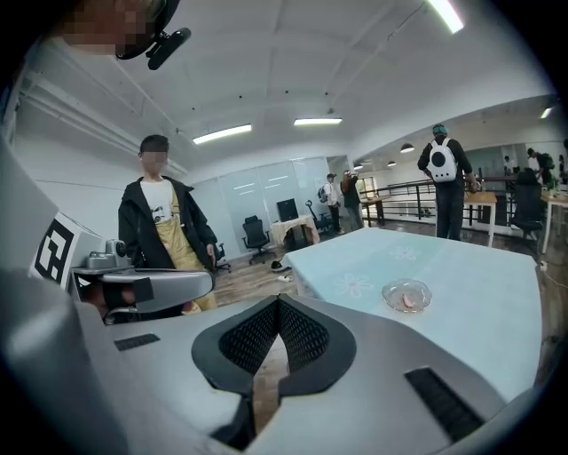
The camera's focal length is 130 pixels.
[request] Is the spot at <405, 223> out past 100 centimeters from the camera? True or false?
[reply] true
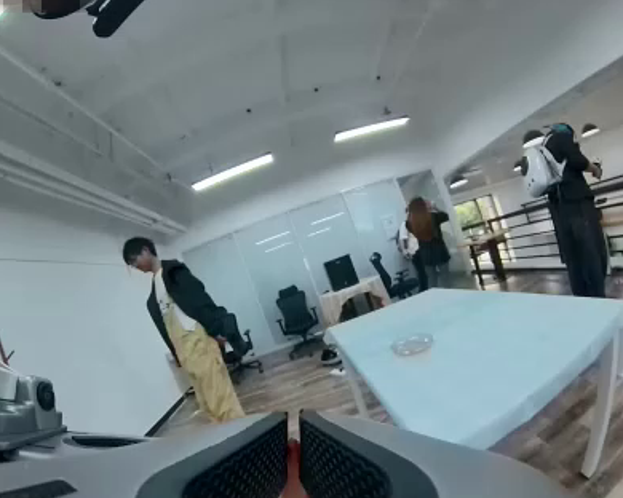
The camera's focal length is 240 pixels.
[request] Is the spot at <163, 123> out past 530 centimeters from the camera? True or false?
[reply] false
